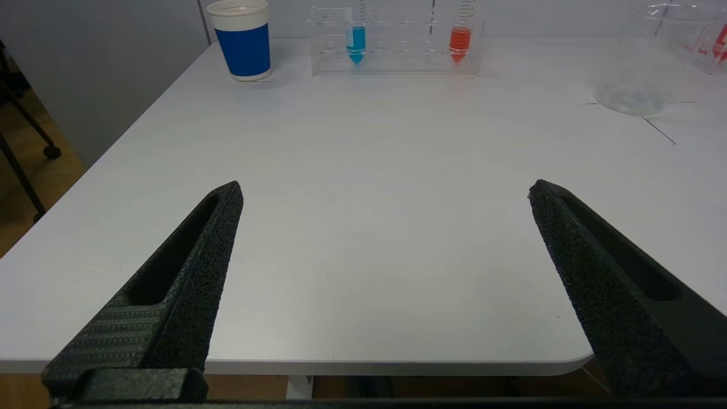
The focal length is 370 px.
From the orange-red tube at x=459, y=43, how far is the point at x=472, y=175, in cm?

~25.9 centimeters.

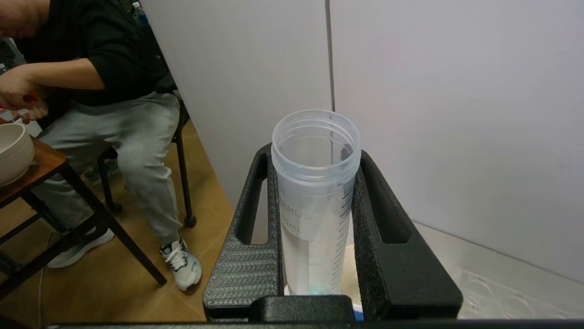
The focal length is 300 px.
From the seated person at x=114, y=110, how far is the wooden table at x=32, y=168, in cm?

~45.7 centimeters.

